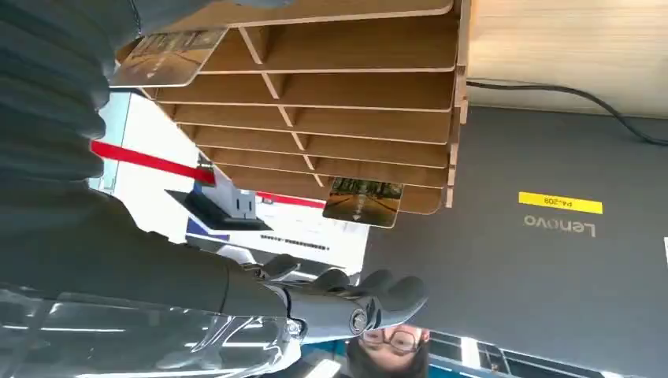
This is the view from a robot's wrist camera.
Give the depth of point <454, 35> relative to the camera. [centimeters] Approx. 15.3 centimeters.
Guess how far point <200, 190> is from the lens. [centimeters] Approx. 146.0 centimeters.
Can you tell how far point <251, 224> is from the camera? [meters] Approx. 1.516 meters.
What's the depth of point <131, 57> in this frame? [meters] Approx. 0.175 meters.
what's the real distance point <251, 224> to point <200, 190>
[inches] Approx. 10.3 inches.
